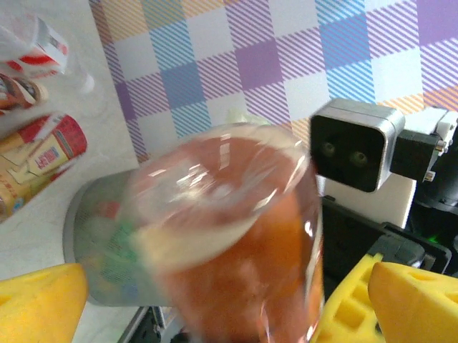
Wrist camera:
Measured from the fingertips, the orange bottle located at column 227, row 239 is 2.2 cm away.
